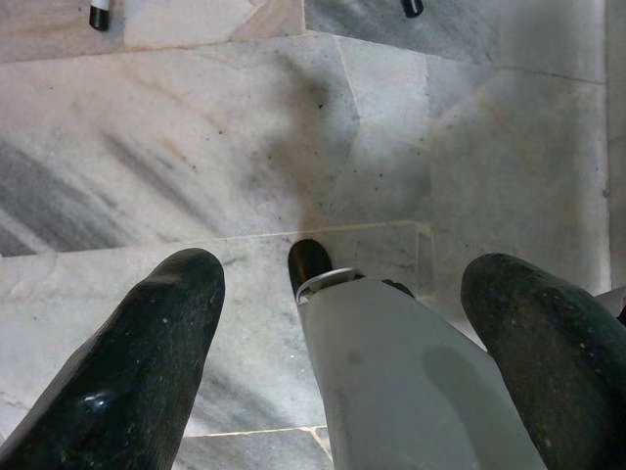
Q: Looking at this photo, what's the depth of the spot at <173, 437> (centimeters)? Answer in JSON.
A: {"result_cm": 7.1}
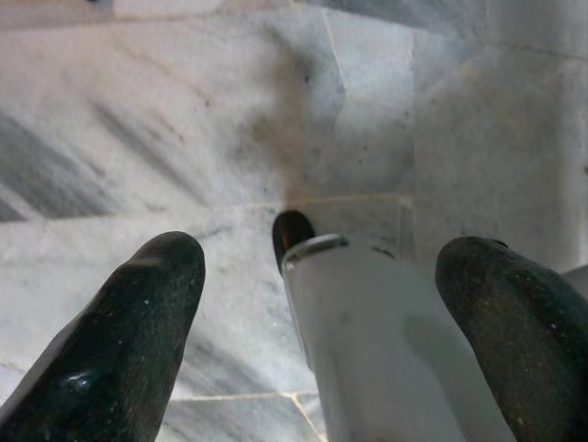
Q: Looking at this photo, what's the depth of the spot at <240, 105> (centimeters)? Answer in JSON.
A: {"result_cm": 63.5}
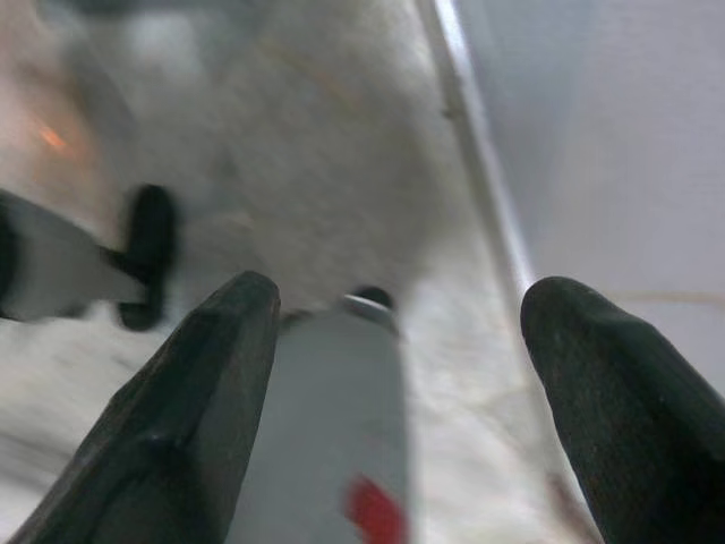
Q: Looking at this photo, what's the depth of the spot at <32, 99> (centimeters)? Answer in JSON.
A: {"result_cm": 60.9}
